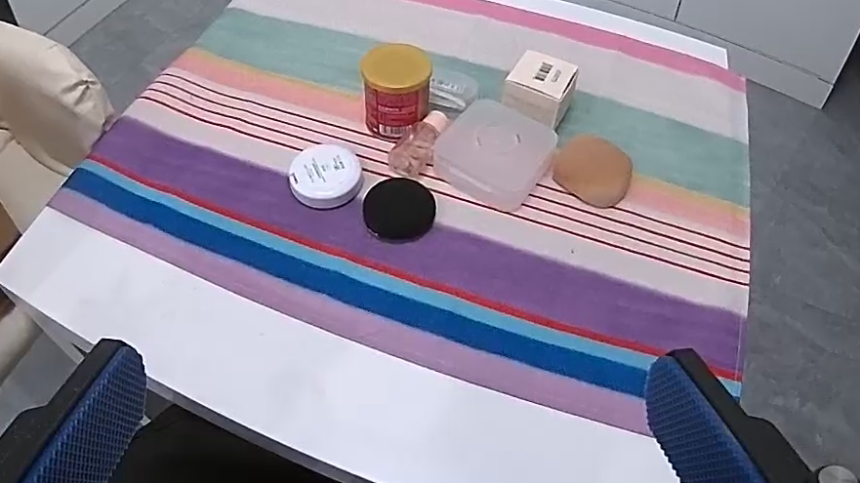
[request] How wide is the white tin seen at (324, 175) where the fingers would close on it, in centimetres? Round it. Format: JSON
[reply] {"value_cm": 6}
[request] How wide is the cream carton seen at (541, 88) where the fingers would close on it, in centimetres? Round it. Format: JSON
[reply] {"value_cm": 6}
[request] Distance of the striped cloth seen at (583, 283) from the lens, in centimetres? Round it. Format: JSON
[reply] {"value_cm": 41}
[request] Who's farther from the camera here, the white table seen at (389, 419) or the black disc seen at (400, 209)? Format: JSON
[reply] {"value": "black disc"}
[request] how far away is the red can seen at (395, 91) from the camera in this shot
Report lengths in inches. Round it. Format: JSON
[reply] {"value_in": 18}
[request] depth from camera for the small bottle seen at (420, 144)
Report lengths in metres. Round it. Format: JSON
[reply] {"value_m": 0.48}
